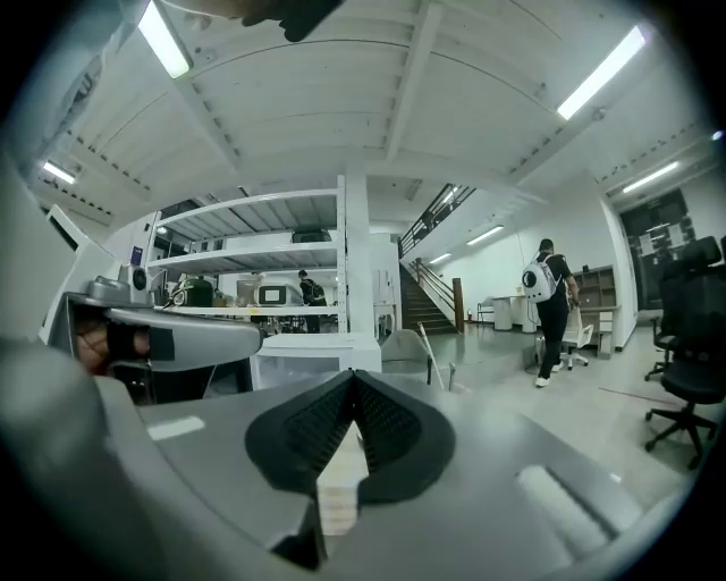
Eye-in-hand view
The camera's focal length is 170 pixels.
Q: Camera distance of the point at (x=354, y=330) (centimetres)?
A: 142 cm
Q: Camera distance of the point at (x=444, y=153) (centimetres)?
A: 171 cm
Q: Camera distance of the point at (x=371, y=148) (centimetres)?
A: 171 cm
Q: Camera distance of the point at (x=298, y=201) (centimetres)?
A: 121 cm
